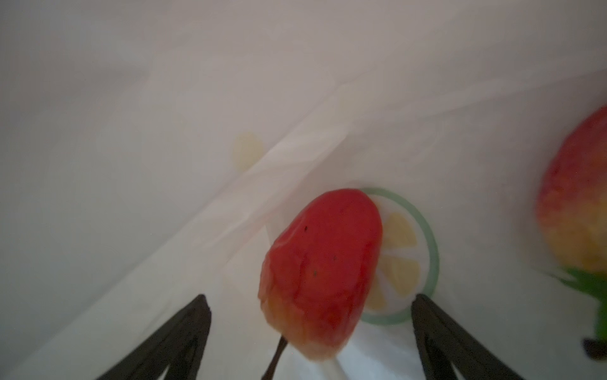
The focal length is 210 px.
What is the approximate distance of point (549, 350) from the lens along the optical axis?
78 mm

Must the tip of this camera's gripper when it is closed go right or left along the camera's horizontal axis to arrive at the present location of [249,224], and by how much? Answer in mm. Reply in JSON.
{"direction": "left", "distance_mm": 46}

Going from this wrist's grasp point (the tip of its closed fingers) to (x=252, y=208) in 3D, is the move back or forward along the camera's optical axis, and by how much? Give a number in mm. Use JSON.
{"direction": "forward", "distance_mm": 71}

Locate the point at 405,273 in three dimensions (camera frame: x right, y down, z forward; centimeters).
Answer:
(4.7, 4.1, 10.6)

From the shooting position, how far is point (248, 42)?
0.204 meters

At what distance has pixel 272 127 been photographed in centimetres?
17.0

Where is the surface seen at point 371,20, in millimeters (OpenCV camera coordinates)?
(41, -102, 141)

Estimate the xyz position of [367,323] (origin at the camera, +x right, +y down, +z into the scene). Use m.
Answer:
(0.030, 0.068, 0.111)

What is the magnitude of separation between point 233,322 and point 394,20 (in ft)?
0.731

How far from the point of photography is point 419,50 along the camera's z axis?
0.121m

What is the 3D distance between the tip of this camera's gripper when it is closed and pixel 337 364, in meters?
0.049

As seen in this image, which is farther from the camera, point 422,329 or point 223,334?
point 223,334

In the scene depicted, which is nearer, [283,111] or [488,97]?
[488,97]

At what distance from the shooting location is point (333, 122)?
5.53 inches

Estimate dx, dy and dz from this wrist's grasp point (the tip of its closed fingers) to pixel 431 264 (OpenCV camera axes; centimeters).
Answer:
(5.8, -1.5, 0.6)

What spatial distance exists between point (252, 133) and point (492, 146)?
0.158 meters

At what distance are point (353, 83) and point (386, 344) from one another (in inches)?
5.51

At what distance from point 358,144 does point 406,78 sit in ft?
0.141

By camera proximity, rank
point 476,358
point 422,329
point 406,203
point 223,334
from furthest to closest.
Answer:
point 223,334 → point 406,203 → point 422,329 → point 476,358

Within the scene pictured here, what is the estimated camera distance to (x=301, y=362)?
12.7cm

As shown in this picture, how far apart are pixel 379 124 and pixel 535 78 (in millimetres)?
66

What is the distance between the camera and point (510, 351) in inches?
3.29

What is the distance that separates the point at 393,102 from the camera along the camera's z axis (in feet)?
0.402

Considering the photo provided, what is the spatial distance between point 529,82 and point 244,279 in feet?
0.631

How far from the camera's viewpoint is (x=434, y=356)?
8.0 centimetres

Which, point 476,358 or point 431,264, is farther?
point 431,264

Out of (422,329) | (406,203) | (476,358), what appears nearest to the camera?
(476,358)
